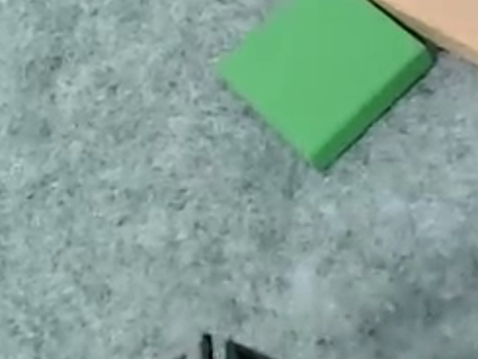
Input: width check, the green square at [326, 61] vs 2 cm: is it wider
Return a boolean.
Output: true
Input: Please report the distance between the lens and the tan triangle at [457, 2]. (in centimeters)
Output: 19.0
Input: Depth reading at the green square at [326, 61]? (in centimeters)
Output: 19.5
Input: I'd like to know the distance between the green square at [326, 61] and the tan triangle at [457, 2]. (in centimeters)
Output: 3.1
